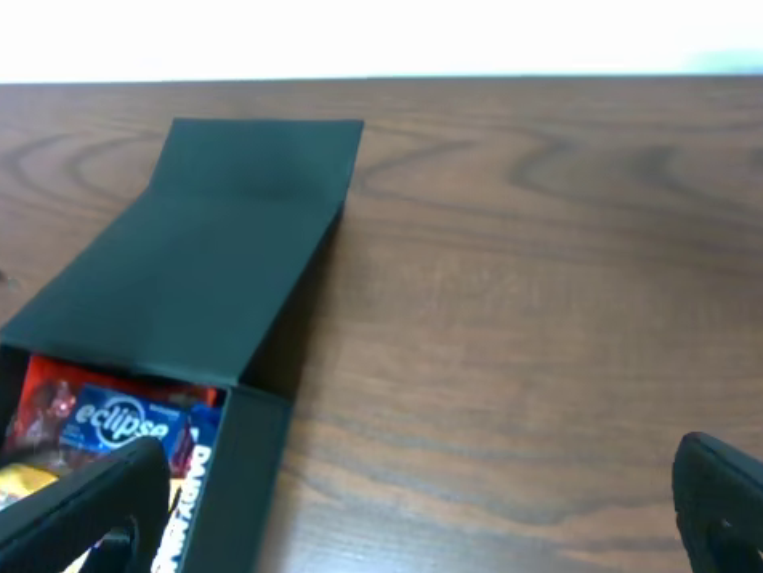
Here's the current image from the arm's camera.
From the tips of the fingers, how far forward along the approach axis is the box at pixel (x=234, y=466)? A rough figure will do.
17 centimetres.

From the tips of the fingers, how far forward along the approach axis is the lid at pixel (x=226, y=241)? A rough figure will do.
31 centimetres.

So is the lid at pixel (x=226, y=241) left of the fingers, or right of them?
Left.

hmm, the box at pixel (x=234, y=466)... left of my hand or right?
Left.

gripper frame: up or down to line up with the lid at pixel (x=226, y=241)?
Down.

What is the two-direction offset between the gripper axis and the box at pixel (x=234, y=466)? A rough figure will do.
Left 11 centimetres, down 16 centimetres.

